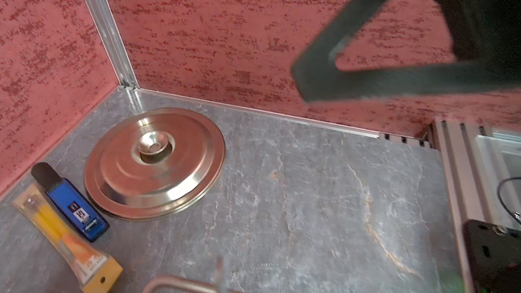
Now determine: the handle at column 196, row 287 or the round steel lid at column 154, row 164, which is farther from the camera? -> The round steel lid.
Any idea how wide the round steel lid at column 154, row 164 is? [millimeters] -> About 261 mm.
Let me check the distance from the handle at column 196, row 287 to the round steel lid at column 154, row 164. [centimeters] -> About 31.4 cm.
